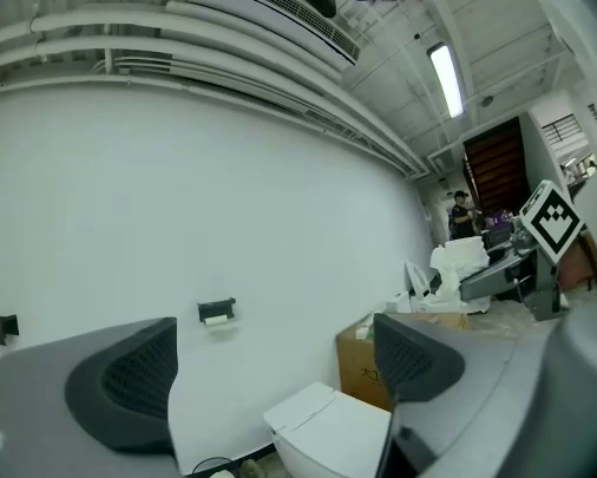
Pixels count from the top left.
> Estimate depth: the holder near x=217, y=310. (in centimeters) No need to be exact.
Approximately 74 centimeters.
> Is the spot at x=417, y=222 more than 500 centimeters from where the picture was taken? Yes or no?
No.
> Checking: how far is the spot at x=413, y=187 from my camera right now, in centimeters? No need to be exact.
Approximately 377 centimeters.
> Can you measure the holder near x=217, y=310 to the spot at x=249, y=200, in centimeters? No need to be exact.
Approximately 67 centimeters.
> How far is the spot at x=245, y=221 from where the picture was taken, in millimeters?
Approximately 1021 millimeters.
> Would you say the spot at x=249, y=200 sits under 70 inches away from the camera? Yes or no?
Yes.
